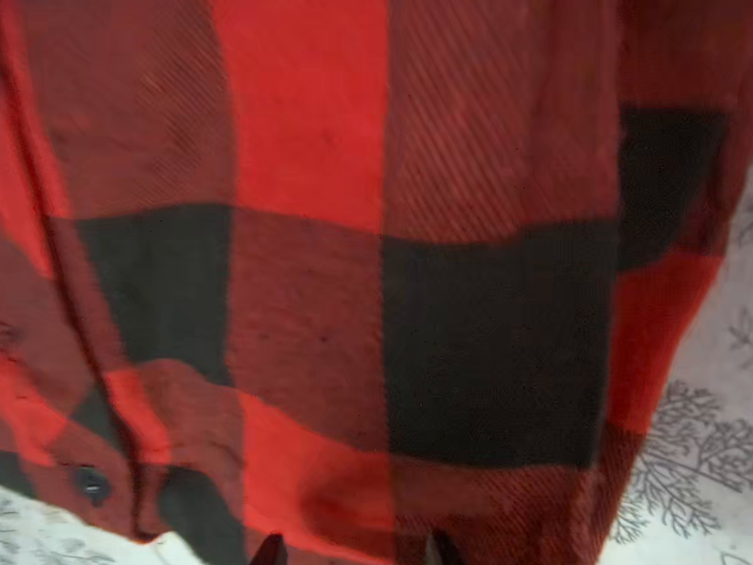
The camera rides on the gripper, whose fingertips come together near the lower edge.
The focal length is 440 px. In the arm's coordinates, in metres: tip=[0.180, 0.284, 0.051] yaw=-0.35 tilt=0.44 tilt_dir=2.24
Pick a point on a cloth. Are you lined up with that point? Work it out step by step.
Cloth: pixel (312, 231)
Going straight down, the gripper lands at: (368, 527)
Gap right in the picture ≈ -0.007 m
Gap up in the picture ≈ 0.065 m
Picture right, in the arm's axes = (cos(yaw), sin(yaw)) = (cos(-0.35), sin(-0.35)) = (0.939, -0.343)
Picture up, in the arm's axes = (-sin(yaw), cos(yaw)) = (0.343, 0.939)
Move = gap right × picture right + gap up × picture up = -0.007 × (0.939, -0.343) + 0.065 × (0.343, 0.939) = (0.016, 0.063) m
Target = tip + move = (0.180, 0.284) + (0.016, 0.063) = (0.196, 0.347) m
Length of the move = √(0.016² + 0.063²) = 0.065 m
Lined up (within 0.02 m)? 0.065 ≥ 0.02, so no
